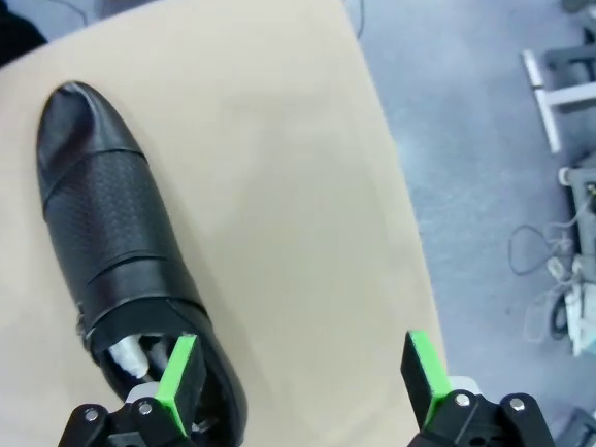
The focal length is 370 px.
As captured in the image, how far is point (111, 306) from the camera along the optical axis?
16.9 centimetres

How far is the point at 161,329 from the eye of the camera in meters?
0.168

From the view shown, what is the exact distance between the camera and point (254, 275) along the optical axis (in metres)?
0.283

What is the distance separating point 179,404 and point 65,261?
5.72 inches

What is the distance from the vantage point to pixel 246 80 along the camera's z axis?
0.269 m

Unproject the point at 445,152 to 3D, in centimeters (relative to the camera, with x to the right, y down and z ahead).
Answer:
(57.8, -27.9, 137.0)

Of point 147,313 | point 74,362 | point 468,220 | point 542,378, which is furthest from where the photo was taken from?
point 542,378

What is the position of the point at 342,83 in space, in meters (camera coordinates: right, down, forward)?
(0.036, -0.114, 0.290)

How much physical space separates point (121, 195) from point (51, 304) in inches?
4.84

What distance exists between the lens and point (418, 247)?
32.1 centimetres

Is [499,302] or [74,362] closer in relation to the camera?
[74,362]

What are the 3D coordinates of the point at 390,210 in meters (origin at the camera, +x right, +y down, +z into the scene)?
(0.078, -0.011, 0.310)

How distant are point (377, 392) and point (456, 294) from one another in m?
1.249

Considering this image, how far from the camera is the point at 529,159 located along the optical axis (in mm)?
1506

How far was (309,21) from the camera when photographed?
0.909ft

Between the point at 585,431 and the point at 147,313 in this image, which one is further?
the point at 585,431

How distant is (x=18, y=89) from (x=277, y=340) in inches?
11.51

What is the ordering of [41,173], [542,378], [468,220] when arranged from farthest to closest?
[542,378], [468,220], [41,173]

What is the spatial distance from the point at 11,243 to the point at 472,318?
1.626 metres

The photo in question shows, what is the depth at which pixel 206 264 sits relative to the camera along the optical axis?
0.272 m

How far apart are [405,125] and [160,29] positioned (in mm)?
1199

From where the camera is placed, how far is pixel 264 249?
0.929 feet

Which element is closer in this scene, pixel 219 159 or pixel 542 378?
pixel 219 159
